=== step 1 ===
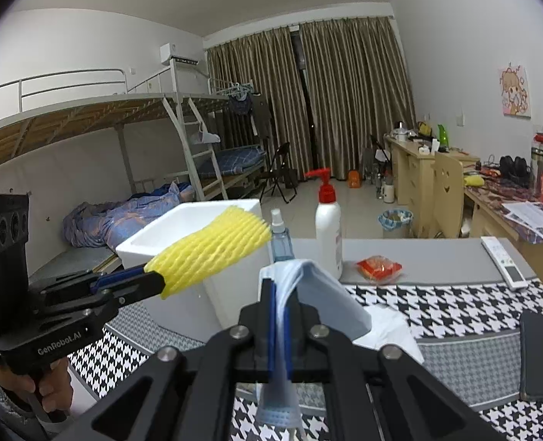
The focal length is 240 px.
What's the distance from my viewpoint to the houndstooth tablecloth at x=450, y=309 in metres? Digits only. 0.27
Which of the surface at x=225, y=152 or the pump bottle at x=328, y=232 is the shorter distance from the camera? pump bottle at x=328, y=232
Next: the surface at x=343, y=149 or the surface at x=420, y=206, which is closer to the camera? surface at x=420, y=206
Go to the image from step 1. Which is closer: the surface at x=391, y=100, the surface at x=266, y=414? surface at x=266, y=414
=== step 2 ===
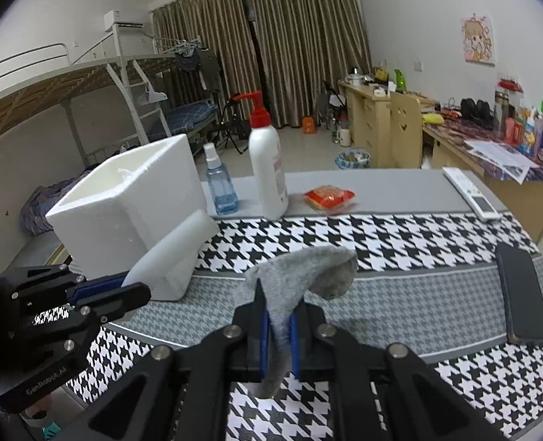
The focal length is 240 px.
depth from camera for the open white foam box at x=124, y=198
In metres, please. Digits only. 0.19
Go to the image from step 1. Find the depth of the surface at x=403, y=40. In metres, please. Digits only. 2.37
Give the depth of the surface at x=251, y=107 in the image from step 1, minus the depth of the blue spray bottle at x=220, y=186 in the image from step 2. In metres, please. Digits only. 2.79
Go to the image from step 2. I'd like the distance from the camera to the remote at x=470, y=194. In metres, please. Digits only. 0.32
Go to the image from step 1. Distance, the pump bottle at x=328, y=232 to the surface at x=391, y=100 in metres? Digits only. 3.68
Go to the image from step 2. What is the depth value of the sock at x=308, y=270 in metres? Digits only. 0.11
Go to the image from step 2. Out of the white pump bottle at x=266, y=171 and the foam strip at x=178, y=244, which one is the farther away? white pump bottle
